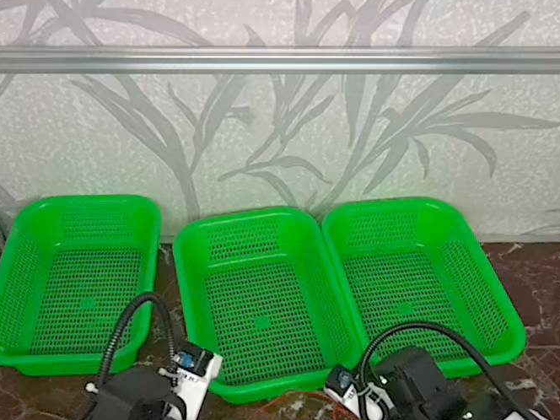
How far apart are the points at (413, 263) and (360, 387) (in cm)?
49.3
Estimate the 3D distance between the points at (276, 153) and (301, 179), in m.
0.07
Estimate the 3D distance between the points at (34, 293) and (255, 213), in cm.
43.7
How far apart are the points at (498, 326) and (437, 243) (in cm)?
22.8
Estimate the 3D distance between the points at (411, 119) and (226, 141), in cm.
32.6
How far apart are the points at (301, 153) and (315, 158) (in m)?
0.03
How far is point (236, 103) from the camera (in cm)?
105.1
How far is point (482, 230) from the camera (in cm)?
127.9
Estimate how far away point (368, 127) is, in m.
1.09
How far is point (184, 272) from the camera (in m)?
1.07
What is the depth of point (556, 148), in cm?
113.1
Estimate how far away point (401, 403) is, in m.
0.68
